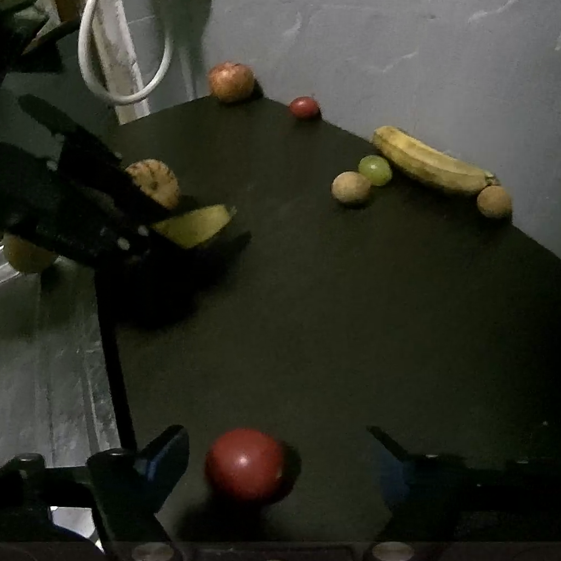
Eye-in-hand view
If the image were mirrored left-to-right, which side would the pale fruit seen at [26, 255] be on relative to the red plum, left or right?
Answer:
right
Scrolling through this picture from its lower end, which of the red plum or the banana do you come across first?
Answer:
the red plum
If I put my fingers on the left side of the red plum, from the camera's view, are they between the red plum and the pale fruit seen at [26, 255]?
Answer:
yes
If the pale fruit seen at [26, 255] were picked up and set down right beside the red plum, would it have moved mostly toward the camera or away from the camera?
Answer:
toward the camera
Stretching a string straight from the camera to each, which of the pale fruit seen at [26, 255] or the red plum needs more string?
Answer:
the pale fruit
